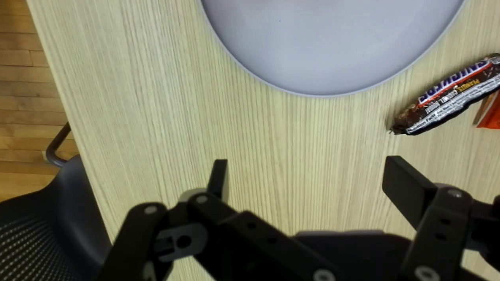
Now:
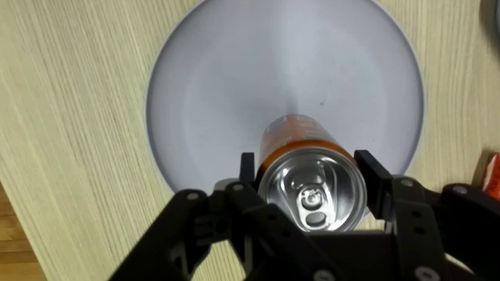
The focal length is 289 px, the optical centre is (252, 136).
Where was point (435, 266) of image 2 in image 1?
on the gripper
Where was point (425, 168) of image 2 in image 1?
[466, 30]
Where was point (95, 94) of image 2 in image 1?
out of view
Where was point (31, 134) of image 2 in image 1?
out of view
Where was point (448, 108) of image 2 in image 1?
out of view
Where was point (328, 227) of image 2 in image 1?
out of view
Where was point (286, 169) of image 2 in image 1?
out of view
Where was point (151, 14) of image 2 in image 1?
out of view
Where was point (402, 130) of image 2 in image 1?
out of view
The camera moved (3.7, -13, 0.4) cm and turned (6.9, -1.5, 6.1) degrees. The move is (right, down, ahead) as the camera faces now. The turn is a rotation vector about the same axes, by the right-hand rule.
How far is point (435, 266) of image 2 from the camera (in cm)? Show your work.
In image 1: it moves with the camera, so can't triangulate
Depth: about 7.1 cm
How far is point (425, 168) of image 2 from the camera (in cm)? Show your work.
In image 1: (466, 30)
Lens distortion: small
Corrected for the turn = (466, 30) rotated by (-6.9, 1.5, -6.1) degrees = (458, 45)
Disparity in y = 45 - 168 = -123 px
Pixels from centre = 45 - 136 = -91 px
Depth = (focal length * move down - pixels from centre * move ahead) / disparity = (289 * (-13) - (-91) * 0.4) / (-123) = (-3757 - (-36.4)) / (-123) = -3720.6 / (-123) = 30.2 cm
